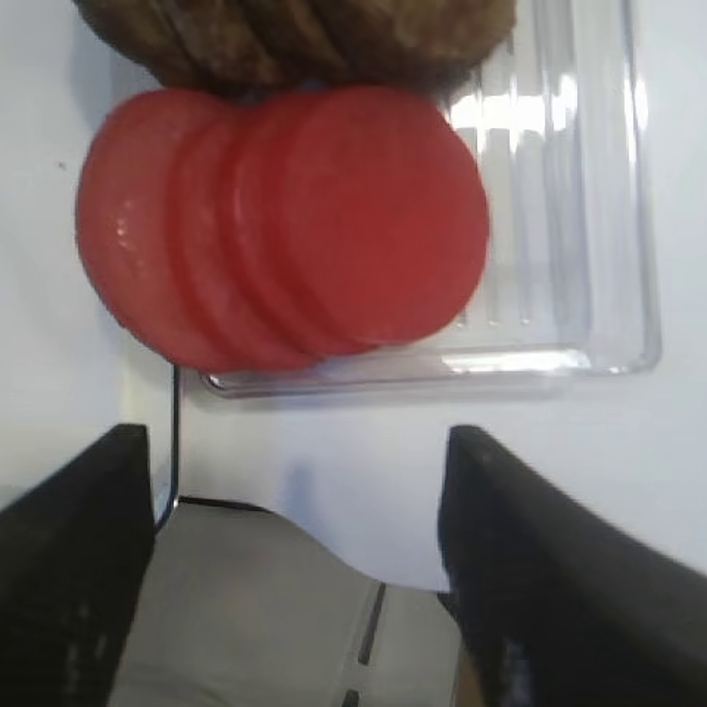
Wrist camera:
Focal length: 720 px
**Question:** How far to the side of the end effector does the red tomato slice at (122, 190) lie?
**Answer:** Left by 4.5 cm.

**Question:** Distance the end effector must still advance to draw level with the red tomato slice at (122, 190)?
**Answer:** 8.7 cm.

